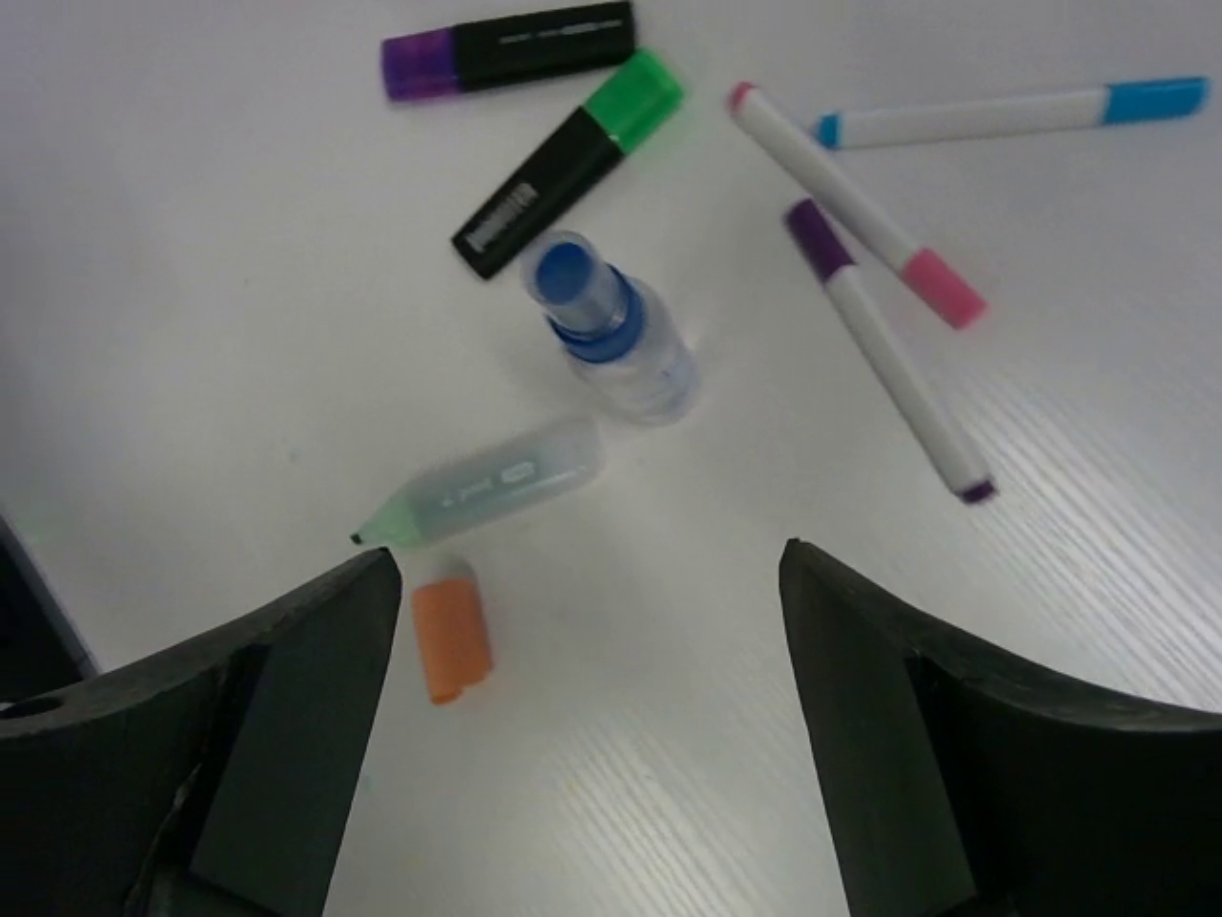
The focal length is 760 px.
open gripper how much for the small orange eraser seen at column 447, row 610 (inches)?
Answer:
1.0 inches
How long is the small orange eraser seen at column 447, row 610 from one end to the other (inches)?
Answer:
Looks like 1.6 inches.
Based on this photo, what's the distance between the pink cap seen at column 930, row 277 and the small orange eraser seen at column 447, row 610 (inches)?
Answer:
It comes to 8.2 inches.
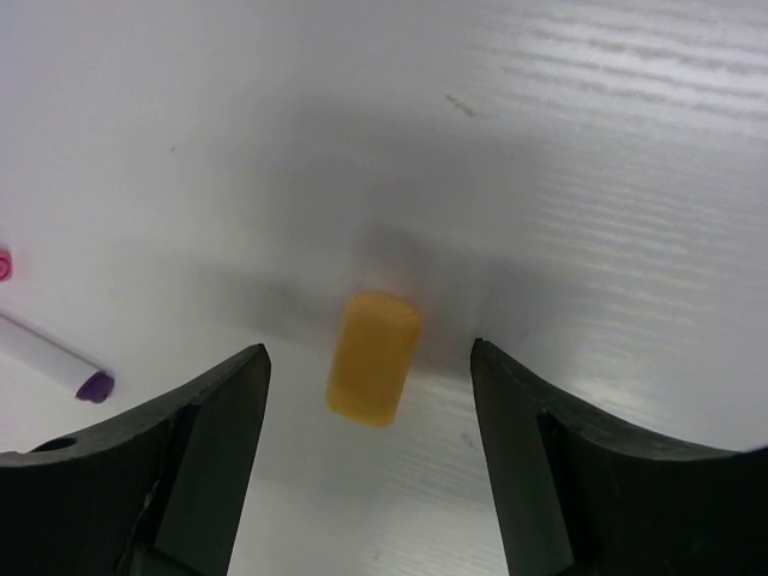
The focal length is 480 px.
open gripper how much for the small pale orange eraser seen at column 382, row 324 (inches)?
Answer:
0.9 inches
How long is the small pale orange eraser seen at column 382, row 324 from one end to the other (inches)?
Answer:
Looks like 1.7 inches.
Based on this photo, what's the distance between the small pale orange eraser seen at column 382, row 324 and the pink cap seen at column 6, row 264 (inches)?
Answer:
It comes to 6.0 inches.
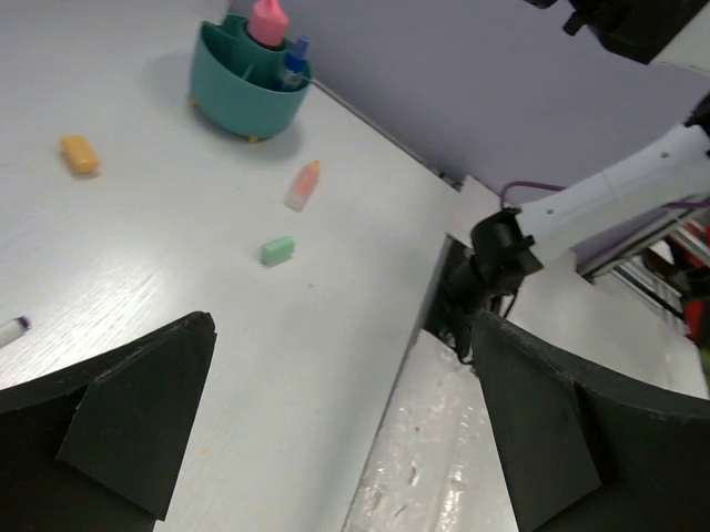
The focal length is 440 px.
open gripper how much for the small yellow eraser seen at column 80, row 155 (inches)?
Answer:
1.1 inches
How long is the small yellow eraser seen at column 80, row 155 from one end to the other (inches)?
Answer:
Looks like 1.7 inches.
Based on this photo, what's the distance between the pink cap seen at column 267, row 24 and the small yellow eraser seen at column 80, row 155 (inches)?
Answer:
It comes to 10.0 inches.
